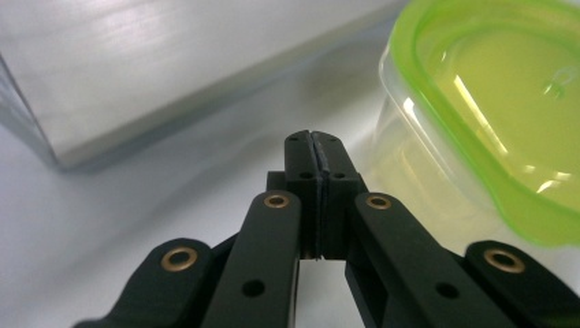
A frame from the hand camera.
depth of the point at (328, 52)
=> 174 millimetres
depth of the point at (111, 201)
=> 115 millimetres
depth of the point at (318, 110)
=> 153 millimetres
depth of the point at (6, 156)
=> 117 millimetres
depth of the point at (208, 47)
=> 144 millimetres
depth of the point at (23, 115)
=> 114 millimetres
